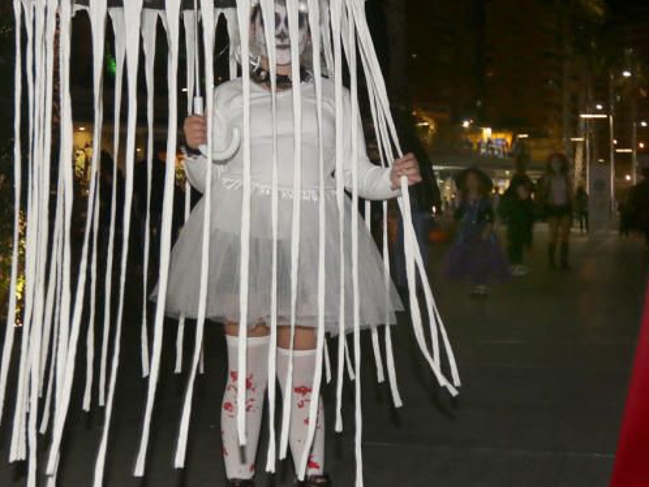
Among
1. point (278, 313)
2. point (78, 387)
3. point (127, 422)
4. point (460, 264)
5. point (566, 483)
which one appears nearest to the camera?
point (278, 313)

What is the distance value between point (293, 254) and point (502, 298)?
9.60 metres

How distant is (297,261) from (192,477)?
1.59 meters

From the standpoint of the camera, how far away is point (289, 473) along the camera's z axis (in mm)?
4977

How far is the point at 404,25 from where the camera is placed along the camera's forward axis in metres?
22.5

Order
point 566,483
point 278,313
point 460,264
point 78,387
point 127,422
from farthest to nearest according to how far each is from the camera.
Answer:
point 460,264 > point 78,387 > point 127,422 > point 566,483 > point 278,313

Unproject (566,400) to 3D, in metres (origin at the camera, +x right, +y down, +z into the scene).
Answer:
(1.41, 0.92, 6.59)

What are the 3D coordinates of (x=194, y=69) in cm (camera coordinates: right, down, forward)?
(-45, -61, 404)

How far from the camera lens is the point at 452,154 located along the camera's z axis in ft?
113

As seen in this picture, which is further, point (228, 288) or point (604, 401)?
point (604, 401)

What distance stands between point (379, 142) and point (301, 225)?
39 centimetres

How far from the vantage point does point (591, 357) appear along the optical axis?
324 inches

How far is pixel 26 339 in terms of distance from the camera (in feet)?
12.3

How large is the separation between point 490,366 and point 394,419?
6.28 ft

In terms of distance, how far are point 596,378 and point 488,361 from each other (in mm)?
994

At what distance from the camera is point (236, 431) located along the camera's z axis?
3830mm

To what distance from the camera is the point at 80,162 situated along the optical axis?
1231 centimetres

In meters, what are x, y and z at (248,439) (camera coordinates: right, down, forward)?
(-0.25, 0.65, 3.85)

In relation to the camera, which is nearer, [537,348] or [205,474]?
[205,474]

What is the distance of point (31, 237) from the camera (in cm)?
378

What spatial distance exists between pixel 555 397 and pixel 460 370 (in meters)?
1.15

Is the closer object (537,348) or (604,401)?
(604,401)

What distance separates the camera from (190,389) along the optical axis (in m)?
3.40
